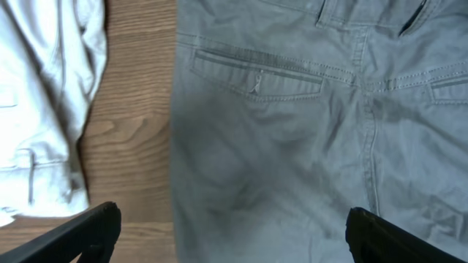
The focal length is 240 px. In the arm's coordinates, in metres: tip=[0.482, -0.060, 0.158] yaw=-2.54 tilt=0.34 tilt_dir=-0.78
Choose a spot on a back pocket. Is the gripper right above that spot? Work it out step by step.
Back pocket: pixel (256, 76)
Spot straight below the gripper: (244, 145)
Gap right in the image: about 0.012 m
Gap up in the image: about 0.073 m
Image right, in the arm's axes = (cos(yaw), sin(yaw)) = (cos(-2.54), sin(-2.54)) = (-0.824, -0.566)
Image up, in the arm's axes = (-sin(yaw), cos(yaw)) = (0.566, -0.824)
Move = gap right * image right + gap up * image up = 0.012 * (-0.824, -0.566) + 0.073 * (0.566, -0.824) = (0.031, -0.067) m
Target = tip + move = (0.482, -0.060) + (0.031, -0.067) = (0.513, -0.127) m
Distance to move = sqrt(0.031^2 + (-0.067)^2) = 0.074 m
Lined up (within 0.02 m)? 0.074 >= 0.02, so no
